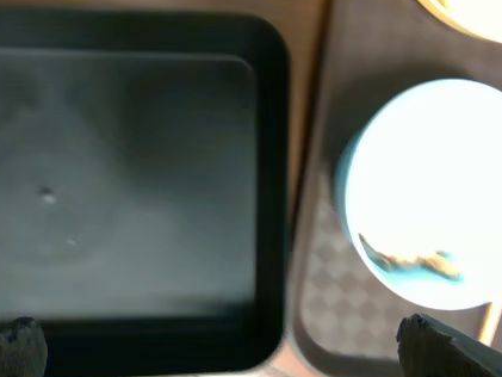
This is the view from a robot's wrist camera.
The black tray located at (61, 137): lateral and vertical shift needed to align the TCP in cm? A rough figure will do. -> left by 9 cm / up by 1 cm
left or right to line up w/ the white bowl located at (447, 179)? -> right
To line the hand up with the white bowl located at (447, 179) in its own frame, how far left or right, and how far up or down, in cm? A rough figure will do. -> right by 15 cm / down by 3 cm
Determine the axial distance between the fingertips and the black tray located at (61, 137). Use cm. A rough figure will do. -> 14 cm
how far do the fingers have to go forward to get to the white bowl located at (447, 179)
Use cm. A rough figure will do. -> 16 cm
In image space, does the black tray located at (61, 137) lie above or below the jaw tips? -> above
